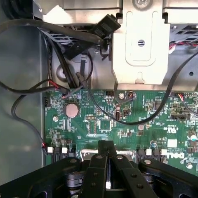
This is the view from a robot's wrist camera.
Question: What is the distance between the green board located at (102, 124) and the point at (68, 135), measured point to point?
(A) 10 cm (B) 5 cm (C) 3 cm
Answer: B

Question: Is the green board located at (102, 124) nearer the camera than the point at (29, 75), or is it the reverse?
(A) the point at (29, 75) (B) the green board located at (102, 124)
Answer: A

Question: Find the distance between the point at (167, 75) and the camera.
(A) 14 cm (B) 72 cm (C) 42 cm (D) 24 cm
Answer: D

